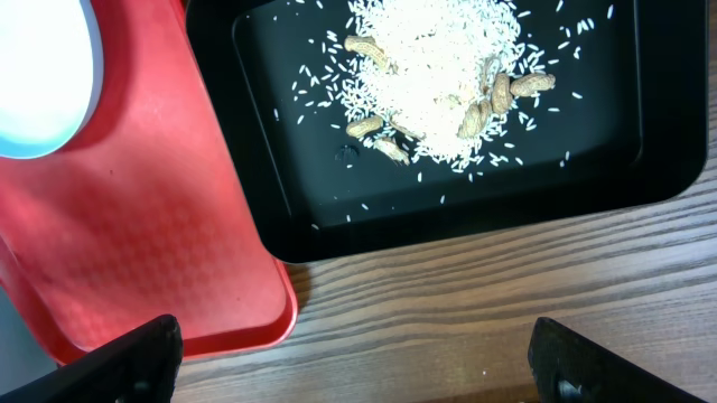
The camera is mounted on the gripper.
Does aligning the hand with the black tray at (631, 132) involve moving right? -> yes
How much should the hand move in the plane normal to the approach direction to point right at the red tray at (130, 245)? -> 8.1 inches left, 4.0 inches down
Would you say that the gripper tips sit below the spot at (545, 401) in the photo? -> no
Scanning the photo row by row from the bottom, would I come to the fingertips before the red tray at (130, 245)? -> yes
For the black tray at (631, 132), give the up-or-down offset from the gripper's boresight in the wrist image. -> 0.6 inches up
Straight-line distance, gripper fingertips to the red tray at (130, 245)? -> about 12.2 inches
